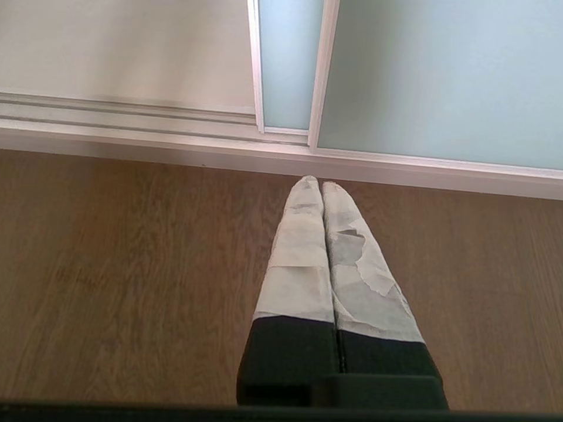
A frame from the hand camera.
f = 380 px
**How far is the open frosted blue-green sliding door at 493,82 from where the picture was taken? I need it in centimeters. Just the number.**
54.7

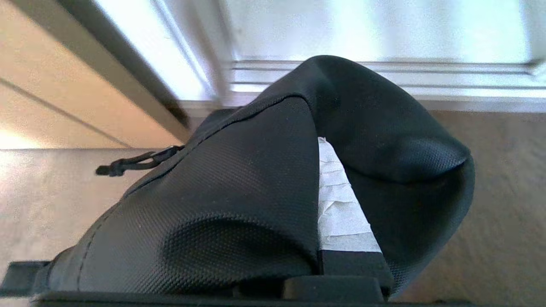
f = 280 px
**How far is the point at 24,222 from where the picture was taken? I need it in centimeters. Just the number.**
69.9

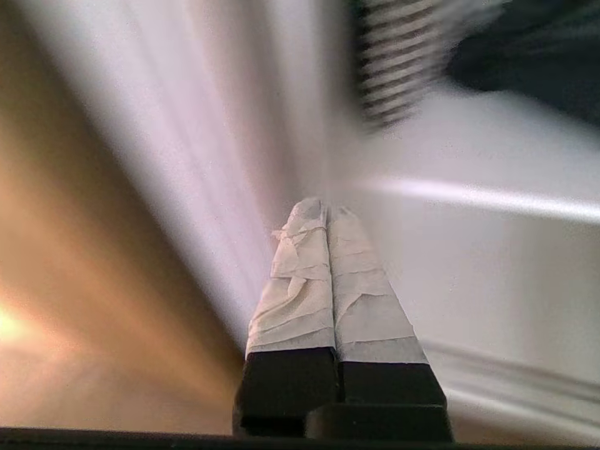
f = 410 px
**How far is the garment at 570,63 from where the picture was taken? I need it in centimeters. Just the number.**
45.4

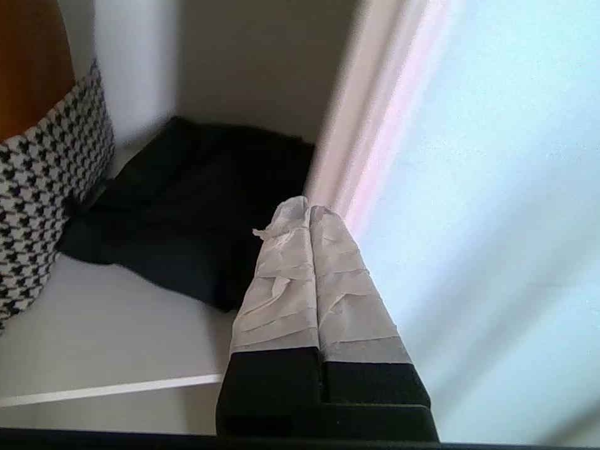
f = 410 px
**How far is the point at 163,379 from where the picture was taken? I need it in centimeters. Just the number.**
44.1

